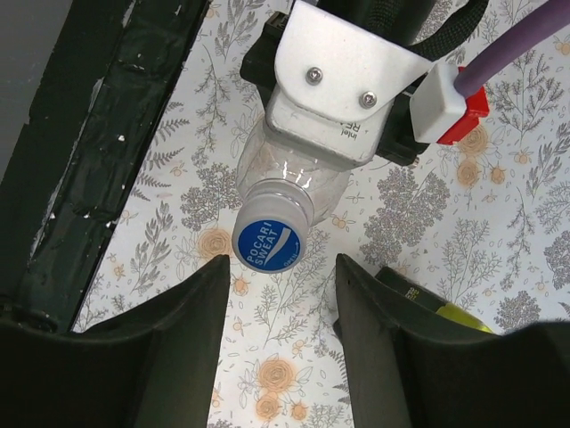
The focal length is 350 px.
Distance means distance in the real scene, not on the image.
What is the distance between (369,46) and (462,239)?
37.0cm

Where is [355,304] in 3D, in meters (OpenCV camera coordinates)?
(0.021, 0.026, 0.104)

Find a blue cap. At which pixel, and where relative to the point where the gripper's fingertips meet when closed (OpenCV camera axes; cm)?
[271, 239], offset (-0.4, -1.1, -1.4)

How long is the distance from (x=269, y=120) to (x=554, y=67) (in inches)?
18.40

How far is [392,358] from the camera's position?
6.9cm

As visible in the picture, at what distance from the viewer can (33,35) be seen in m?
0.36

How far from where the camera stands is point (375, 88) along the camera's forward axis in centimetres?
11.9

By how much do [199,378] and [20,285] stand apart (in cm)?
39.0

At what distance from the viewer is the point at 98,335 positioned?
6.5 cm

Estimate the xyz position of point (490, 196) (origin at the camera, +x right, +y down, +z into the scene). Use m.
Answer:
(0.250, -0.026, 0.423)

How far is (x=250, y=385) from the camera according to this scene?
1.362ft

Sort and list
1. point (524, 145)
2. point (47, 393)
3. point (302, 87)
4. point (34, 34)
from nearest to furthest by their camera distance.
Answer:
point (47, 393), point (302, 87), point (34, 34), point (524, 145)

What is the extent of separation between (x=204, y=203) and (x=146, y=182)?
6.6cm

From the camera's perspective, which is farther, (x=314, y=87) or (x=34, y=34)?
(x=34, y=34)

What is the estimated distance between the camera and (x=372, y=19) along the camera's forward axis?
0.537ft

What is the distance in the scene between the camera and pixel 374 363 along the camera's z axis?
0.271 feet

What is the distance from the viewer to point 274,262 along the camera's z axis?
14.1cm
